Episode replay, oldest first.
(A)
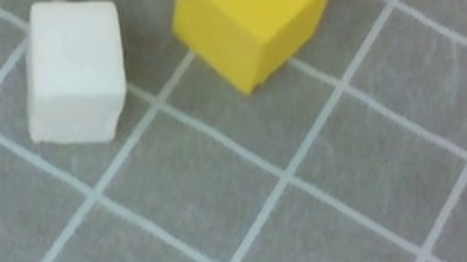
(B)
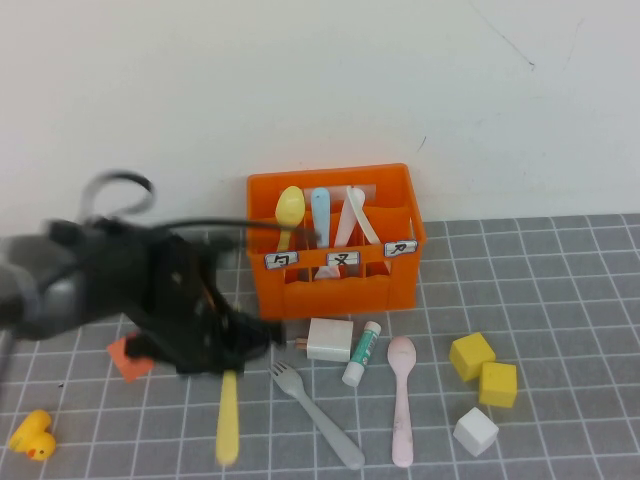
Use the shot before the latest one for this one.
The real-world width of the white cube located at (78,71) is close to 2.9 centimetres.
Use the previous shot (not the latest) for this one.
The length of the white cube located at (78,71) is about 4.6 centimetres.
